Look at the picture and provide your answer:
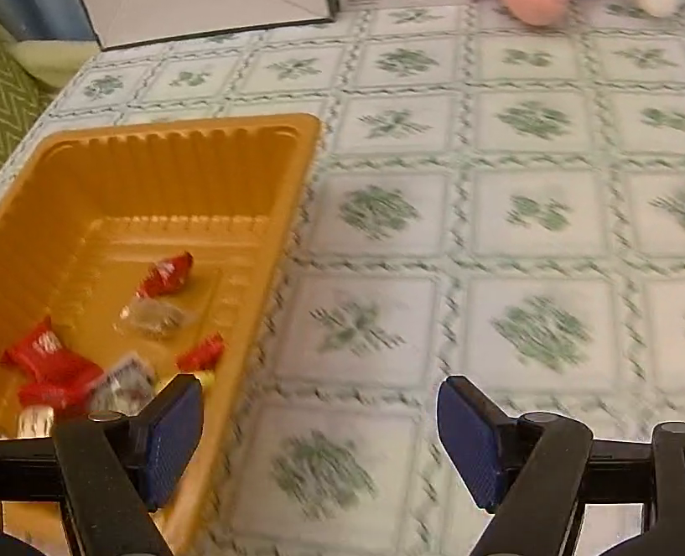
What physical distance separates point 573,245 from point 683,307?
7.6 centimetres

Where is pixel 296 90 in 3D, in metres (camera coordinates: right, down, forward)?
(-0.038, -0.155, 0.505)

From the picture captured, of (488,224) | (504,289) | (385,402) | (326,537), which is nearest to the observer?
(326,537)

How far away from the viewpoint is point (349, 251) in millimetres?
384

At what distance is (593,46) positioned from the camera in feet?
1.548

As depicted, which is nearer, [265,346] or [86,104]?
[265,346]

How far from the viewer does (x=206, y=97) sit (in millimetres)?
525

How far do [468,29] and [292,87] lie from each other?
167 millimetres

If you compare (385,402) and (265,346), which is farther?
(265,346)

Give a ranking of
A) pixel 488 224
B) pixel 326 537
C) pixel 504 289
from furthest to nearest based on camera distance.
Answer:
pixel 488 224 → pixel 504 289 → pixel 326 537

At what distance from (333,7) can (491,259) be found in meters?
0.344

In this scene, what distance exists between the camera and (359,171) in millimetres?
426

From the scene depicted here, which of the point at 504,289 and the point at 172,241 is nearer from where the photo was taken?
the point at 504,289

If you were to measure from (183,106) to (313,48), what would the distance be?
0.429 feet

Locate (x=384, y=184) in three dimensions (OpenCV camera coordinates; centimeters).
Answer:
(2.8, -6.1, 41.3)

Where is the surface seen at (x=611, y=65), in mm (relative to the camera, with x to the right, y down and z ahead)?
(217, -166, 449)

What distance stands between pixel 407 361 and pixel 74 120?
0.413 m

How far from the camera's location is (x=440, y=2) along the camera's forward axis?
0.560m

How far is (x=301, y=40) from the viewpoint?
0.563 metres

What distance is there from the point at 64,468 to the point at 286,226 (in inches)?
9.61

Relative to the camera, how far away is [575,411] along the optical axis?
288 mm

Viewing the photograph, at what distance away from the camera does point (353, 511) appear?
0.919ft

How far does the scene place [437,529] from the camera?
0.266m
